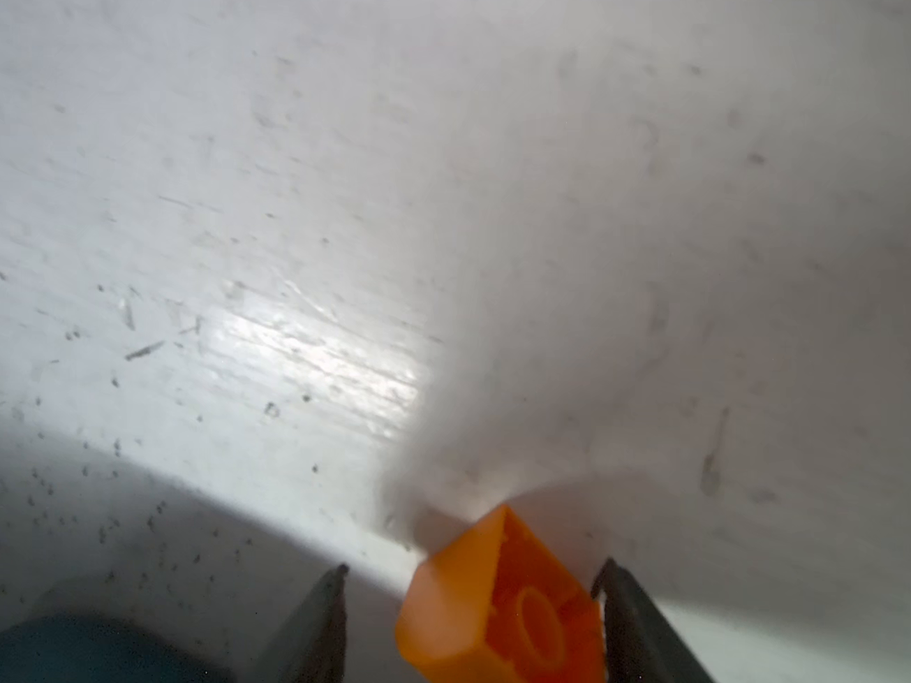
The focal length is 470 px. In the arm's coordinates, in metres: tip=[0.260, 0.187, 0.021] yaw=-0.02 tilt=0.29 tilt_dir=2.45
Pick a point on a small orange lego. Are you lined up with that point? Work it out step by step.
Small orange lego: pixel (505, 631)
Going straight down, the gripper lands at: (472, 592)
Error right in the image: about 0.009 m
Error up in the image: about 0.006 m (as if seen from straight overhead; perspective puts the point's pixel below the landing spot)
Image right, in the arm's axes = (cos(yaw), sin(yaw)) = (cos(-0.02), sin(-0.02)) = (1.000, -0.020)
Image up, in the arm's axes = (-sin(yaw), cos(yaw)) = (0.020, 1.000)
Move = error right * image right + error up * image up = 0.009 * (1.000, -0.020) + 0.006 * (0.020, 1.000) = (0.009, 0.006) m
Goal = tip + move = (0.260, 0.187) + (0.009, 0.006) = (0.269, 0.193) m
Length of the move = sqrt(0.009^2 + 0.006^2) = 0.011 m
Lined up (within 0.02 m)? 0.011 < 0.02, so yes
